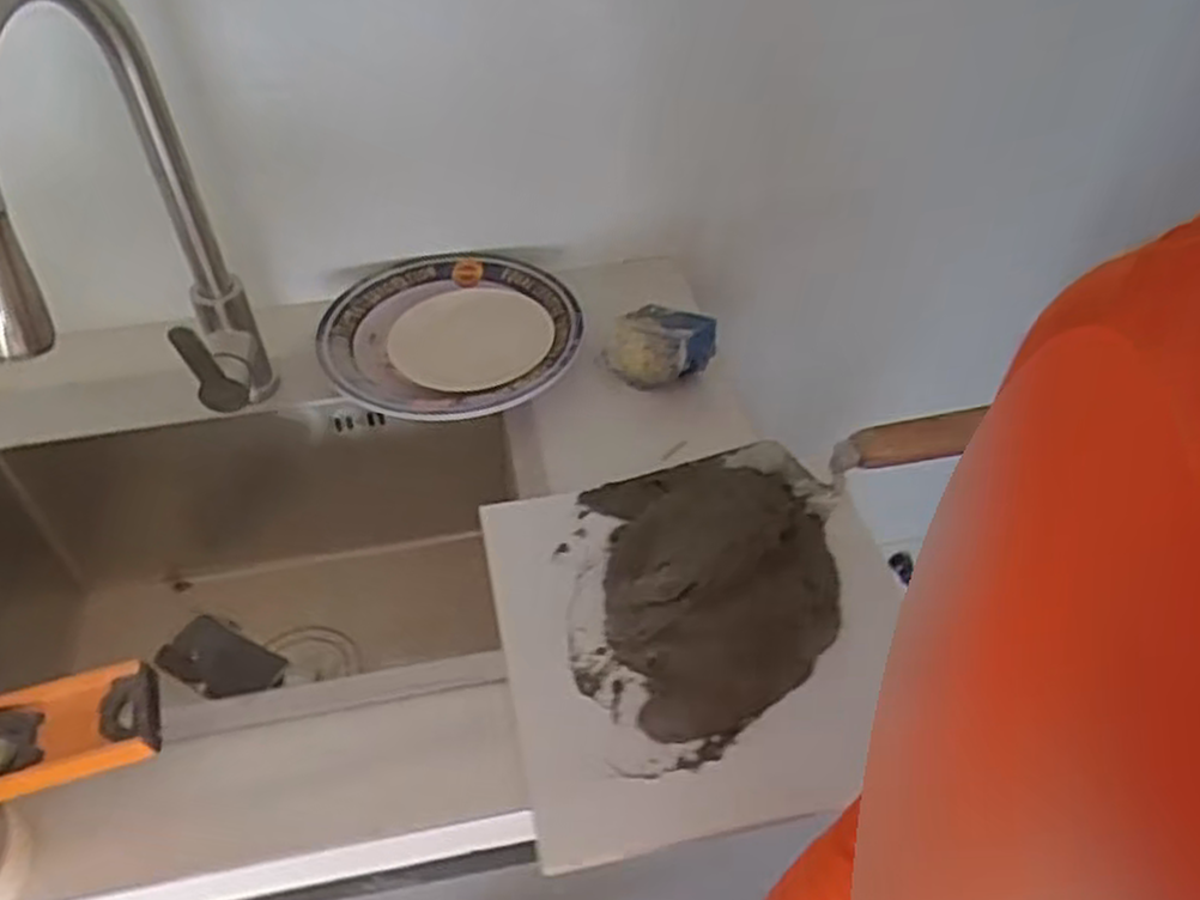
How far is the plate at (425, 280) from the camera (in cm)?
93.1
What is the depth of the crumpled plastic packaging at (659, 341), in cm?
89.9
